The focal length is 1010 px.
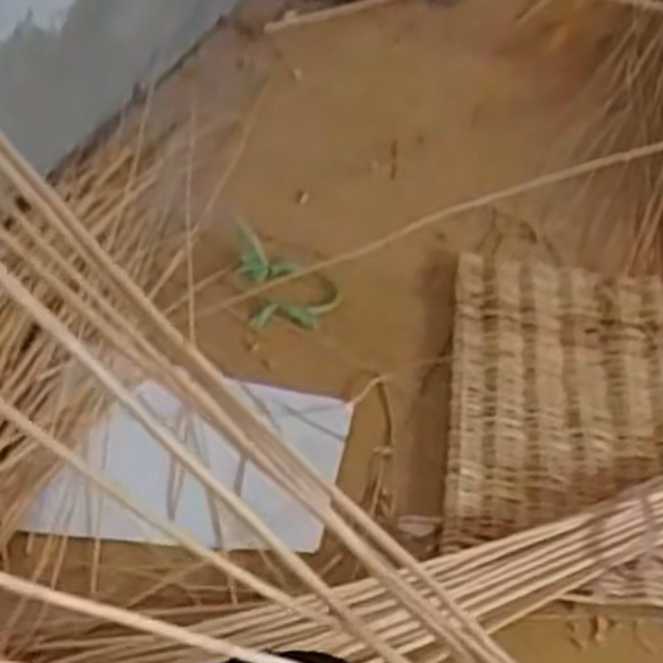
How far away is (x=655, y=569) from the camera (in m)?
1.036

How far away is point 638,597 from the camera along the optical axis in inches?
40.30

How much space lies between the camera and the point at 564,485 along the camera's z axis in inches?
43.89

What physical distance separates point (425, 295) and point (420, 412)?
0.196m

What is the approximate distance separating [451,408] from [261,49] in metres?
0.760

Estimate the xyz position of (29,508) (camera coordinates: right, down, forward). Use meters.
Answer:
(-0.317, 0.186, 1.040)

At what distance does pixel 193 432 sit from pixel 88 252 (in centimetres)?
84.7

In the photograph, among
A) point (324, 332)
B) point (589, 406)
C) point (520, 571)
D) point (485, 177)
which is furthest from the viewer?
point (485, 177)

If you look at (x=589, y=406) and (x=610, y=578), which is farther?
(x=589, y=406)

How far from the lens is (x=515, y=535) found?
1024mm

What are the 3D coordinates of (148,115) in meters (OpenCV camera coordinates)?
(-0.274, -0.321, 1.538)

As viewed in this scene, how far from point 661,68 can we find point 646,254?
1.331 feet

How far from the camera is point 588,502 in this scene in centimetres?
110.5

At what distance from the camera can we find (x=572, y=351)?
1.247 m

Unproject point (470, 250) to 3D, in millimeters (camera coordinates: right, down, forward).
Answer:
(188, -108, 1403)

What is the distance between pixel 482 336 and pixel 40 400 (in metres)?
0.527

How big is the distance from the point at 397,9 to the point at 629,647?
3.922 feet

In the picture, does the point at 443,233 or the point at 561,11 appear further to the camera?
the point at 561,11

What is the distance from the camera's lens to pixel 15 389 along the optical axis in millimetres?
1126

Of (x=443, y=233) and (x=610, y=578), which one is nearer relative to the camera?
(x=610, y=578)

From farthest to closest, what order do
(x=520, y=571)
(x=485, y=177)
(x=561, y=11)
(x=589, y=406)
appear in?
(x=561, y=11)
(x=485, y=177)
(x=589, y=406)
(x=520, y=571)

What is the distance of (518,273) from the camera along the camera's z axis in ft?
4.314

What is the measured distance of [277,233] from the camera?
4.886 feet
